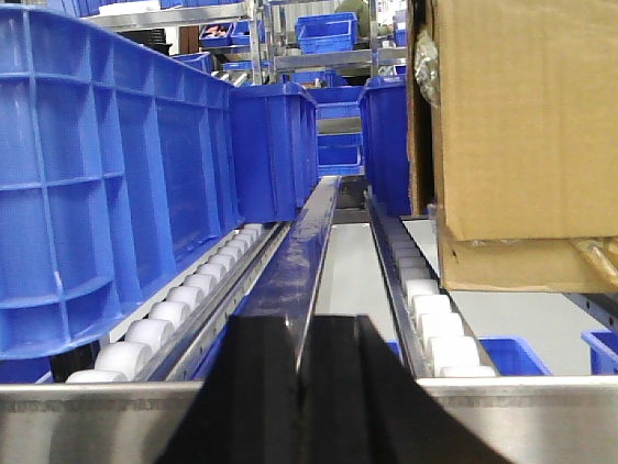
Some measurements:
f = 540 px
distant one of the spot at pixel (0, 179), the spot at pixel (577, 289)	The spot at pixel (577, 289).
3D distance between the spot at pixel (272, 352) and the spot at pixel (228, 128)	557mm.
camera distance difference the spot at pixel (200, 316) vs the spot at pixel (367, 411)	302mm.
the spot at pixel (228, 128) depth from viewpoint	628mm.
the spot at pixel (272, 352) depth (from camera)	97mm.
